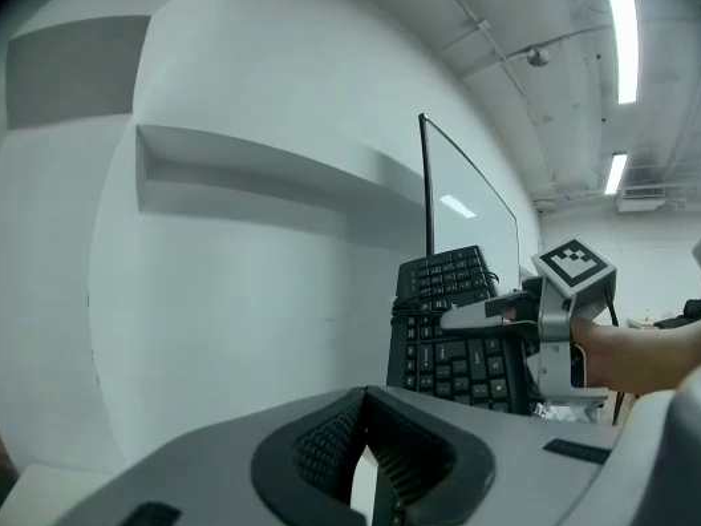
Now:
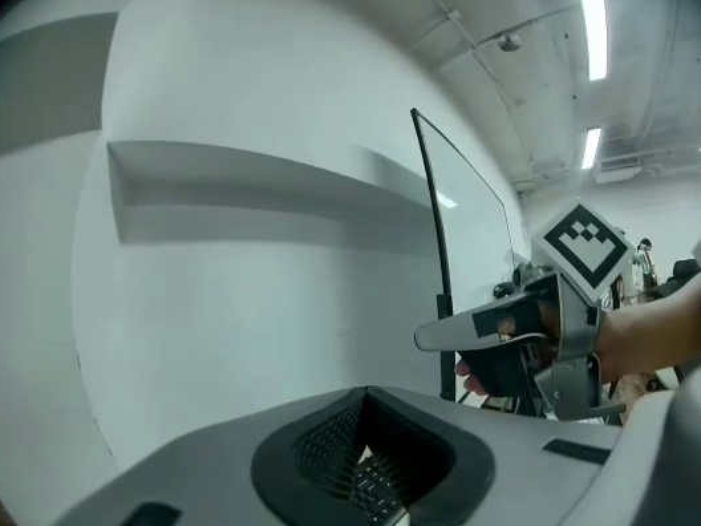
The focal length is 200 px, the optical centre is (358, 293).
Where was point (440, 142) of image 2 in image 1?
[448, 149]
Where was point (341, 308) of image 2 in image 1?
[333, 296]
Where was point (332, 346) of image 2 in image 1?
[319, 329]
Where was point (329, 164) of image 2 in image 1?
[334, 160]
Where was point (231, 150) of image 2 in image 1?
[246, 141]
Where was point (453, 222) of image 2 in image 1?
[447, 225]
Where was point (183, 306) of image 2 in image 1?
[189, 271]
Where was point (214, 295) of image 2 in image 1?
[217, 266]
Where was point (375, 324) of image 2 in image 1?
[364, 316]
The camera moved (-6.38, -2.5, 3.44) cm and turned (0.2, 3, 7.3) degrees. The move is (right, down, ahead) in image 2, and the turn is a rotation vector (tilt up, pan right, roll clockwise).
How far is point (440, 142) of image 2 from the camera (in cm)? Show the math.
Same point in image 1: (448, 149)
Lens distortion: too large to triangulate
Depth by eye ≈ 54.9 cm
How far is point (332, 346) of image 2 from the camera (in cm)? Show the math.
Same point in image 1: (319, 329)
Lens distortion: small
Corrected for the turn = (319, 329) rotated by (-0.2, -3, -7.3) degrees = (313, 336)
Parallax in x = 313 - 332 = -19 px
Pixels from centre = 313 - 358 = -45 px
Depth = (focal length · move right - pixels from centre · move ahead) / parallax = (200 · (-6.38) - (-45) · 3.44) / (-19) = (-1276 - (-154.8)) / (-19) = -1121.2 / (-19) = 59.0 cm
